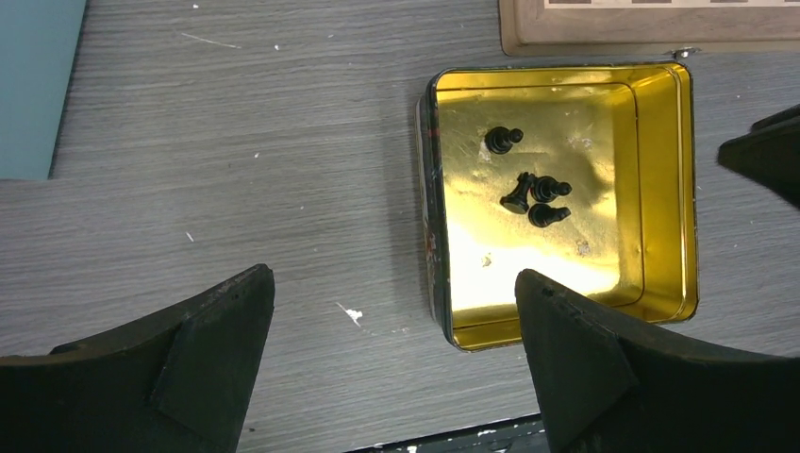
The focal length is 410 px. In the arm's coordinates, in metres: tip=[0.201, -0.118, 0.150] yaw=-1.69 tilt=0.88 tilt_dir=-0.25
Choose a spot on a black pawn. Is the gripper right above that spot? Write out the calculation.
Black pawn: at (542, 214)
Spot straight below the gripper: (364, 253)
Gap right in the picture ≈ 0.126 m
Gap up in the picture ≈ 0.027 m
Picture right, in the arm's axes = (cos(yaw), sin(yaw)) = (cos(-1.69), sin(-1.69)) = (-0.119, -0.993)
Picture up, in the arm's axes = (-sin(yaw), cos(yaw)) = (0.993, -0.119)
Move = gap right · picture right + gap up · picture up = 0.126 · (-0.119, -0.993) + 0.027 · (0.993, -0.119) = (0.012, -0.128) m
Goal = tip + move = (0.201, -0.118) + (0.012, -0.128) = (0.213, -0.246) m
Distance to move = √(0.012² + (-0.128)²) = 0.129 m
Lined up (within 0.02 m)? 0.129 ≥ 0.02, so no
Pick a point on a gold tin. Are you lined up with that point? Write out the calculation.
Gold tin: at (601, 117)
Spot straight below the gripper: (364, 253)
Gap right in the picture ≈ 0.175 m
Gap up in the picture ≈ 0.101 m
Picture right, in the arm's axes = (cos(yaw), sin(yaw)) = (cos(-1.69), sin(-1.69)) = (-0.119, -0.993)
Picture up, in the arm's axes = (-sin(yaw), cos(yaw)) = (0.993, -0.119)
Move = gap right · picture right + gap up · picture up = 0.175 · (-0.119, -0.993) + 0.101 · (0.993, -0.119) = (0.079, -0.186) m
Goal = tip + move = (0.201, -0.118) + (0.079, -0.186) = (0.280, -0.304) m
Distance to move = √(0.079² + (-0.186)²) = 0.202 m
Lined up (within 0.02 m)? 0.202 ≥ 0.02, so no
